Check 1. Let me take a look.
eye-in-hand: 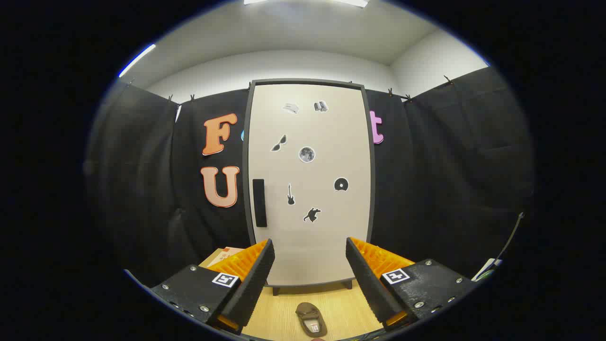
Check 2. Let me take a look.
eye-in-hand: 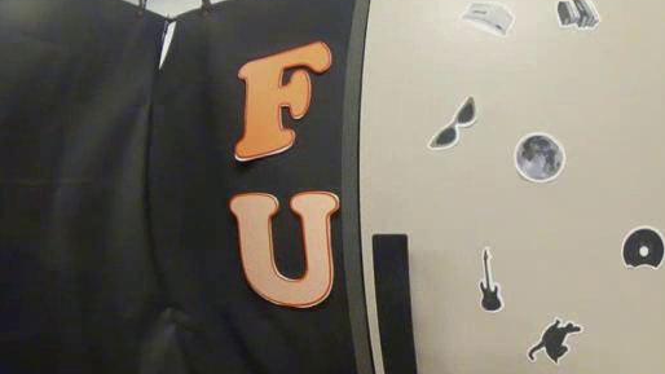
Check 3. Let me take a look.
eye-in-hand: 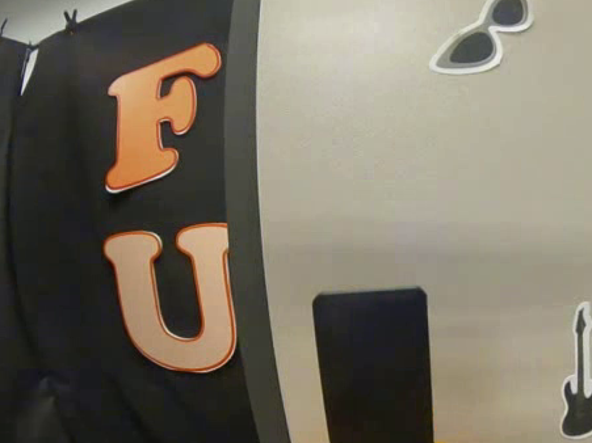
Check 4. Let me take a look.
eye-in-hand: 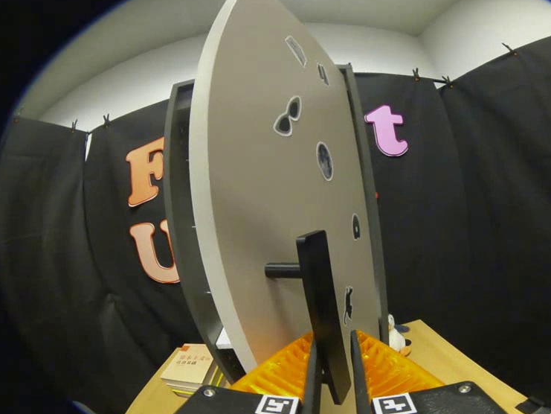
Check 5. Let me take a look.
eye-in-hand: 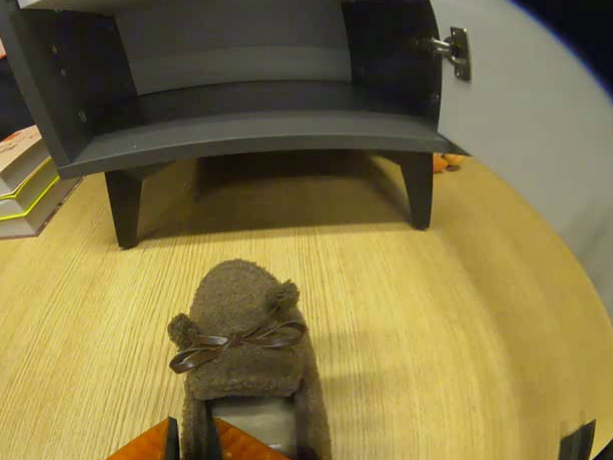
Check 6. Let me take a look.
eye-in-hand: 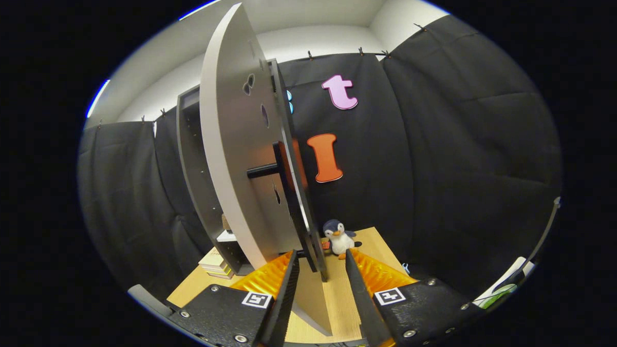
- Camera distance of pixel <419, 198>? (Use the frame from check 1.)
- It's about 1.004 m away.
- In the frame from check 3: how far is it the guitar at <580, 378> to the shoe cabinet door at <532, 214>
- I get 0.076 m.
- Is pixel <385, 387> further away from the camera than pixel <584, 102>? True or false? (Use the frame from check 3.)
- false
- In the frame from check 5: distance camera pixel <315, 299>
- The camera is 0.266 m from pixel <315, 299>.
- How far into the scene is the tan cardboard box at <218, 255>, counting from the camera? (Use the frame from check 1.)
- It's about 0.572 m away.
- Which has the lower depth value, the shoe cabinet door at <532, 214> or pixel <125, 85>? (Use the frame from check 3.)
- The shoe cabinet door at <532, 214>, I think.
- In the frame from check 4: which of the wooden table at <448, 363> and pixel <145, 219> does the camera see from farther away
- It's pixel <145, 219>.
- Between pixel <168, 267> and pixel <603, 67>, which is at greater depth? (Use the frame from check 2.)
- My answer is pixel <168, 267>.
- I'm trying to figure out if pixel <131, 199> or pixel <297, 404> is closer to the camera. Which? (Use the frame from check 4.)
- Pixel <297, 404> is in front.
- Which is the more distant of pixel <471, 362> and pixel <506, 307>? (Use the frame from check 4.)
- The more distant is pixel <506, 307>.
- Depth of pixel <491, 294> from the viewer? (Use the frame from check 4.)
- Maybe 0.755 m.
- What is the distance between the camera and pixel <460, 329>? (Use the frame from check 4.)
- 0.858 m, roughly.
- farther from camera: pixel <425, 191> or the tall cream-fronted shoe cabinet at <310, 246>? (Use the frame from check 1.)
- It would be pixel <425, 191>.
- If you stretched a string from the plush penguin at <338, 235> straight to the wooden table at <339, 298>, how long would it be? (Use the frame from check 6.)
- Best guess: 0.378 m.
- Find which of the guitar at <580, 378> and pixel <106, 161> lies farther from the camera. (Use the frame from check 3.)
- Farther: pixel <106, 161>
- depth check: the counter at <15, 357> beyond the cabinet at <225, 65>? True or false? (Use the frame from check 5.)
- false
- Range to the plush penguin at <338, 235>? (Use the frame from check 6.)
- I'd say 0.784 m.
